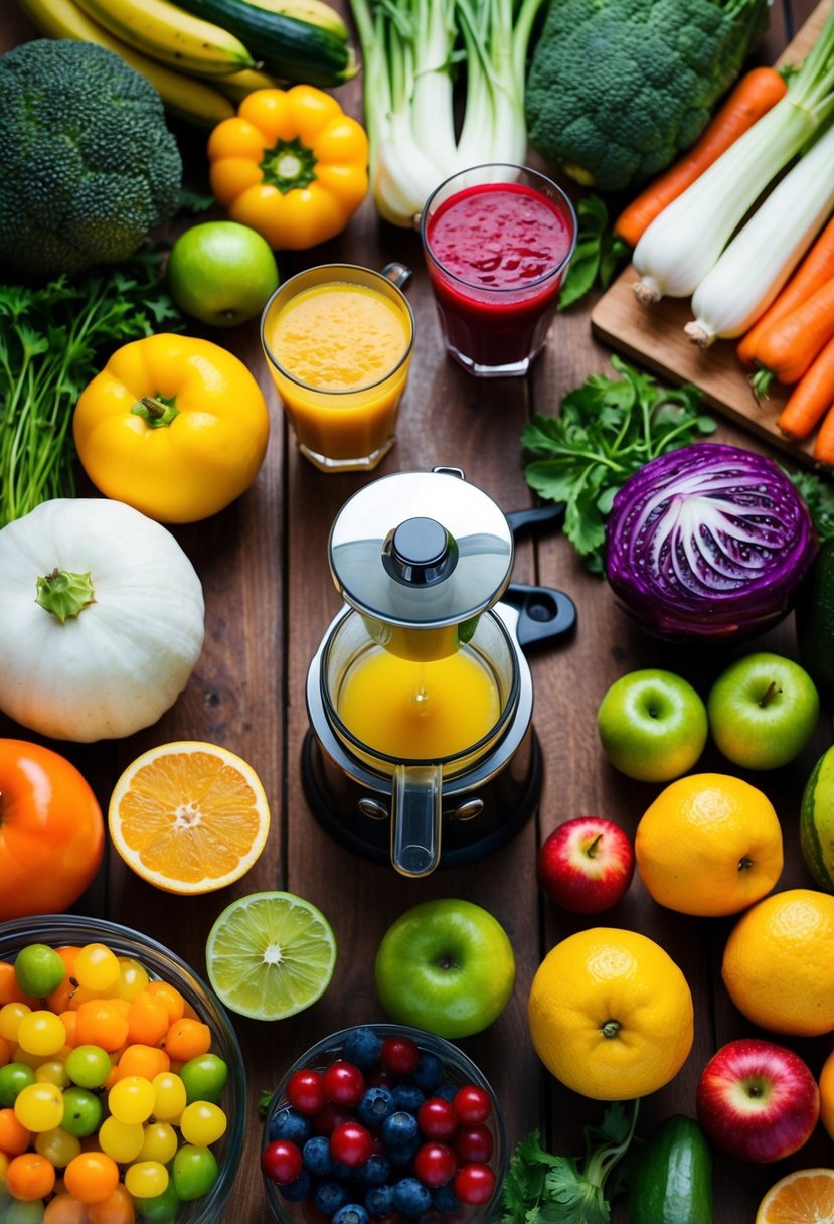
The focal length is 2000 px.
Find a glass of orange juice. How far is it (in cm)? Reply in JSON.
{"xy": [341, 358], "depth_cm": 109.7}
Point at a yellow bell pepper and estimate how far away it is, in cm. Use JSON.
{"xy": [172, 429], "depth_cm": 106.6}
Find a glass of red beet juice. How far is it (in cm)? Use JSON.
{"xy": [497, 264], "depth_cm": 111.5}
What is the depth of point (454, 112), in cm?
120.8
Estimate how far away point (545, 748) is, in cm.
109.3
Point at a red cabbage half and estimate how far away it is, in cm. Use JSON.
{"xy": [708, 543], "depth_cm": 105.9}
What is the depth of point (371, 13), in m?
1.205
